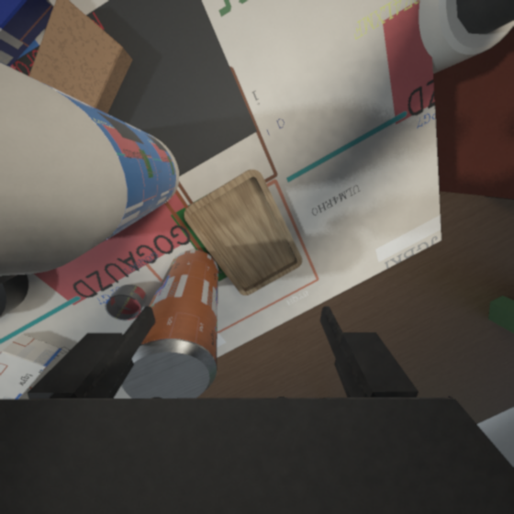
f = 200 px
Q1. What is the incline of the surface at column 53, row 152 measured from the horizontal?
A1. approximately 65°

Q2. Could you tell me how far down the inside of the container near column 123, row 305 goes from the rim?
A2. approximately 16 millimeters

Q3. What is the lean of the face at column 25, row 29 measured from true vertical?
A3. approximately 0°

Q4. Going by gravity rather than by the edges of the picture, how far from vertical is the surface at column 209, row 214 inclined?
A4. approximately 90°

